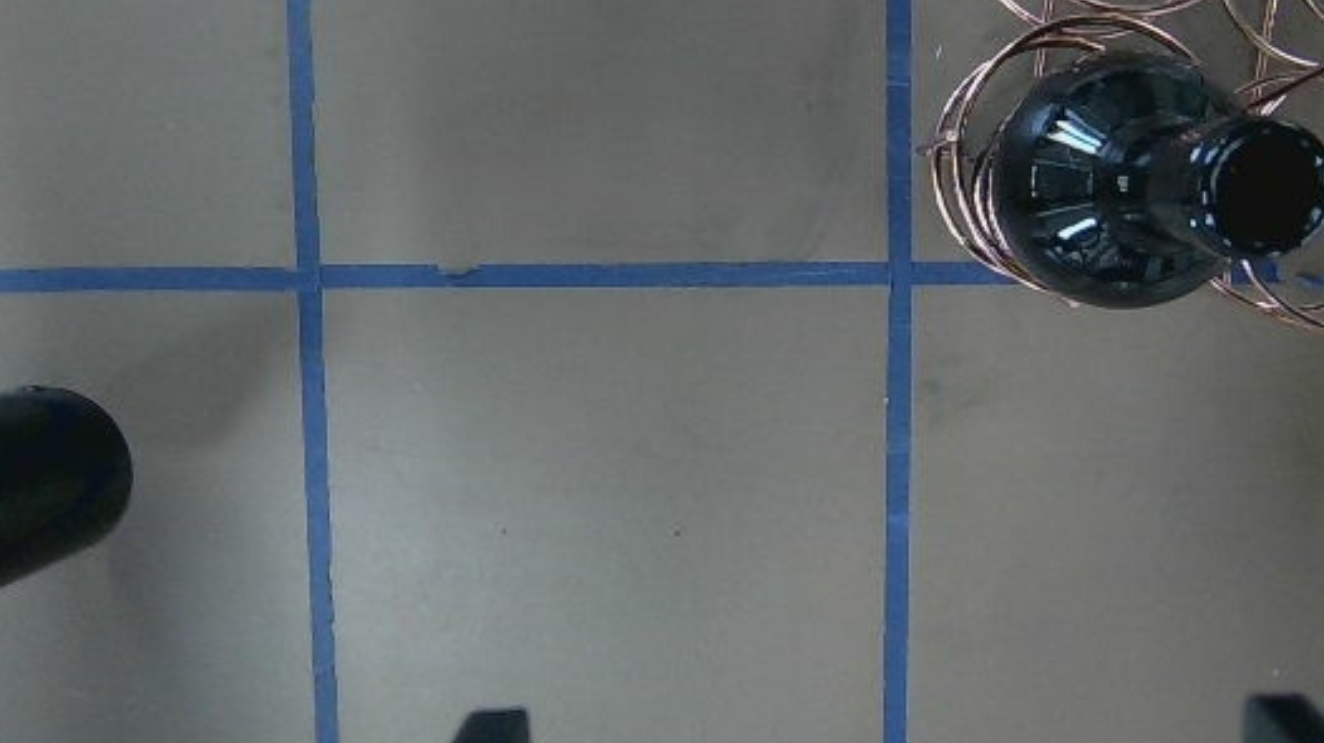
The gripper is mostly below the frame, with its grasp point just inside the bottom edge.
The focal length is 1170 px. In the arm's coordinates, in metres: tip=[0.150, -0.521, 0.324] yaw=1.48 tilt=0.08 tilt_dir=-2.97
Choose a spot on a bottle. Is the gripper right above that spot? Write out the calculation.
Bottle: at (1136, 182)
Going straight down, the gripper lands at: (842, 408)
Offset right in the picture: about 0.067 m
Offset up in the picture: about 0.078 m
Picture right, in the arm's axes = (cos(yaw), sin(yaw)) = (cos(1.48), sin(1.48)) = (0.091, 0.996)
Picture up, in the arm's axes = (-sin(yaw), cos(yaw)) = (-0.996, 0.091)
Move = offset right * picture right + offset up * picture up = 0.067 * (0.091, 0.996) + 0.078 * (-0.996, 0.091) = (-0.072, 0.074) m
Goal = tip + move = (0.150, -0.521) + (-0.072, 0.074) = (0.078, -0.447) m
Distance to move = sqrt((-0.072)^2 + 0.074^2) = 0.103 m
Lined up (within 0.02 m)? 0.103 >= 0.02, so no
